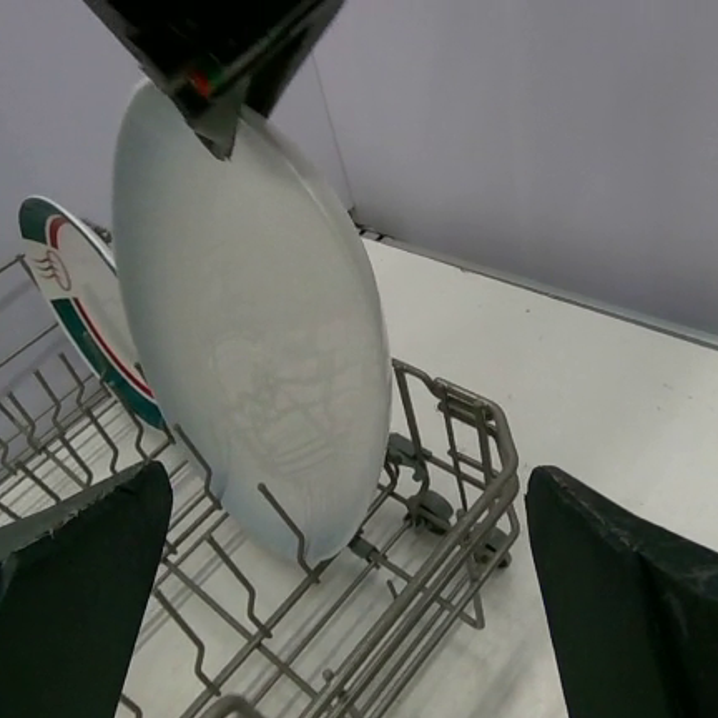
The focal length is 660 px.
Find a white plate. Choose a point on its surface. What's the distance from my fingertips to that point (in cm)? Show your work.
Where the fingertips would meet: at (344, 478), depth ≈ 14.9 cm
White plate: at (68, 261), depth ≈ 49.1 cm
Ahead = object depth − fingertip depth = 49.1 − 14.9 = 34.2 cm
Right of the fingertips ≈ -22.1 cm
Down from the fingertips ≈ -12.5 cm
Total distance = √(ahead² + right² + down²) = √(34.2² + (-22.1)² + (-12.5)²) = 42.6 cm
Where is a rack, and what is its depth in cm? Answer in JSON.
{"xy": [271, 665], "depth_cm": 41.7}
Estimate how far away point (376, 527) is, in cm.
46.6
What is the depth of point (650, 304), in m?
0.594
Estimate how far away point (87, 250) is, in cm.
44.8
